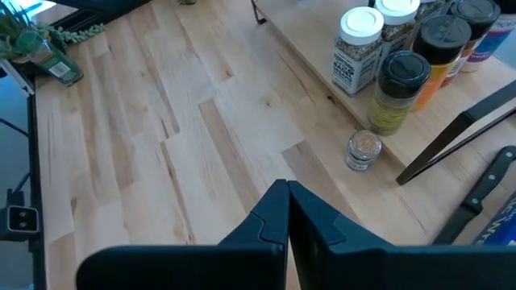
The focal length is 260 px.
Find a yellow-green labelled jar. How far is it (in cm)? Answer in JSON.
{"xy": [404, 73], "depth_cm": 24.5}
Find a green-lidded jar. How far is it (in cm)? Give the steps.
Pixel: (47, 56)
Opposite edges: (42, 67), (56, 49)
Size in pixels = sqrt((56 - 42)^2 + (67 - 49)^2) = 23 px
Real size: about 4.6 cm
Depth = focal length * real size / size in pixels = 260 * 4.6 / 23 = 52.0 cm
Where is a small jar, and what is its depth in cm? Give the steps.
Pixel: (364, 144)
Opposite edges: (348, 143), (376, 158)
Size in pixels = sqrt((376 - 348)^2 + (158 - 143)^2) = 32 px
Real size: about 3.7 cm
Depth = focal length * real size / size in pixels = 260 * 3.7 / 32 = 30.1 cm
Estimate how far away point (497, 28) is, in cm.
28.1
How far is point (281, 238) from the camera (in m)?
0.06
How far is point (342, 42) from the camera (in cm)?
29.6
